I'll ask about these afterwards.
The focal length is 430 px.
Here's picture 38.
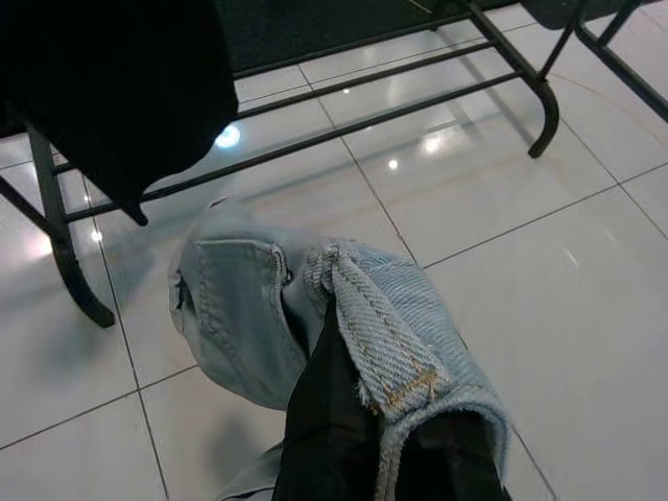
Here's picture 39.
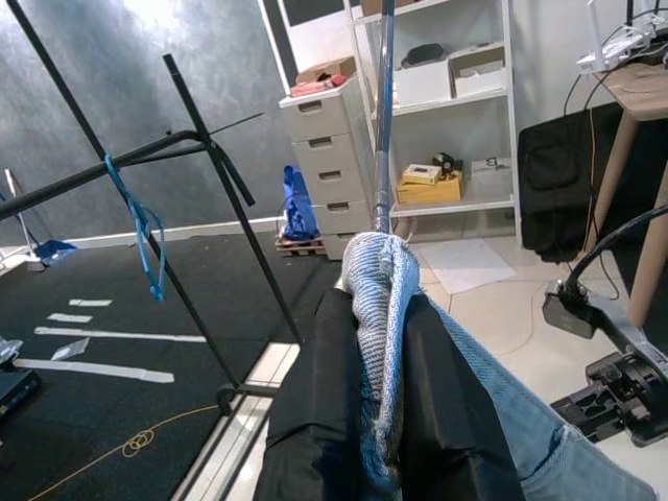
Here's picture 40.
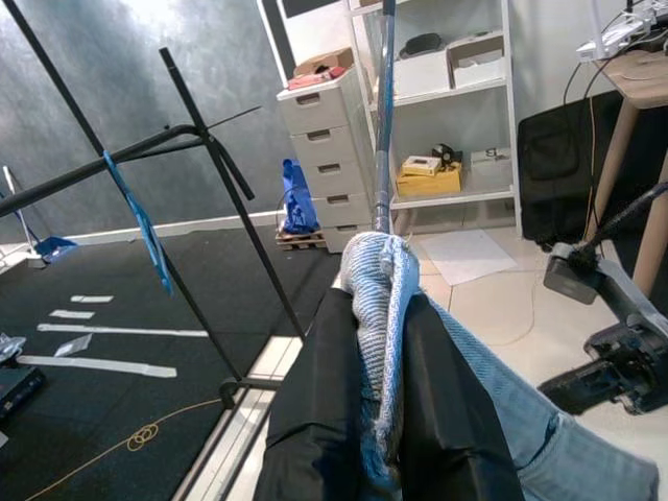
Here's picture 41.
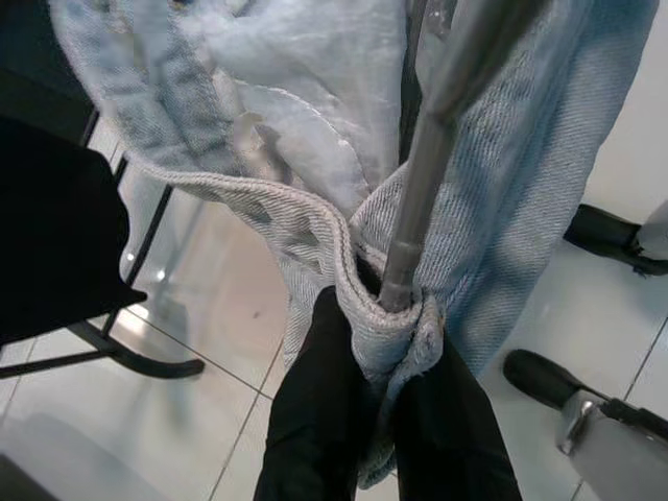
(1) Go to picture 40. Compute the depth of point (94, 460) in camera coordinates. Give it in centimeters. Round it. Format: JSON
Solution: {"result_cm": 121}
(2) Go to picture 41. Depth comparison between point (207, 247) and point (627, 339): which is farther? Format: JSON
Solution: {"result": "point (207, 247)"}
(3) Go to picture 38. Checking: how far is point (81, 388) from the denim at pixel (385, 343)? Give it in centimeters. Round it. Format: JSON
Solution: {"result_cm": 75}
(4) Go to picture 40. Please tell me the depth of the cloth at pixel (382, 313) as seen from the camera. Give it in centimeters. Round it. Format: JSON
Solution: {"result_cm": 8}
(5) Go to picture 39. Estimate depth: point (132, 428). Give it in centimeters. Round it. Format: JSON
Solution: {"result_cm": 128}
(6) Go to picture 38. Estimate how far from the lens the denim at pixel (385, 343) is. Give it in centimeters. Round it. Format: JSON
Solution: {"result_cm": 7}
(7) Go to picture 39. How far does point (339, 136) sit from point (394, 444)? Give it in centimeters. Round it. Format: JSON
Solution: {"result_cm": 155}
